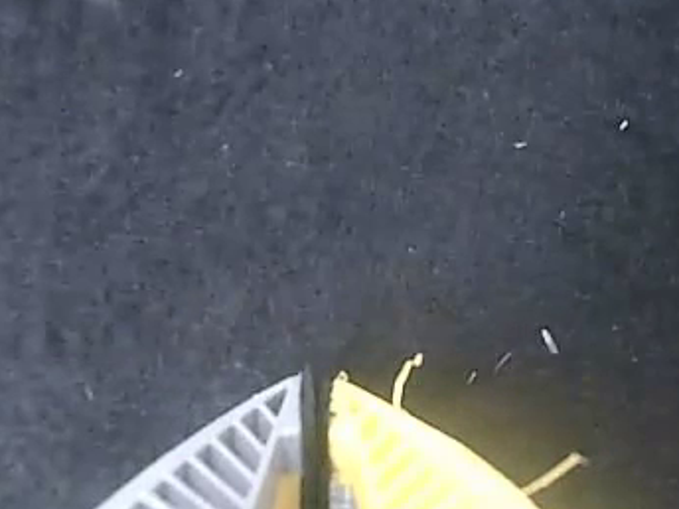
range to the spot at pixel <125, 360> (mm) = 130
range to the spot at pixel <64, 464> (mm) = 129
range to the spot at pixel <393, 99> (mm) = 133
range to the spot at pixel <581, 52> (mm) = 135
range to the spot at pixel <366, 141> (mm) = 132
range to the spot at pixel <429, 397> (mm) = 131
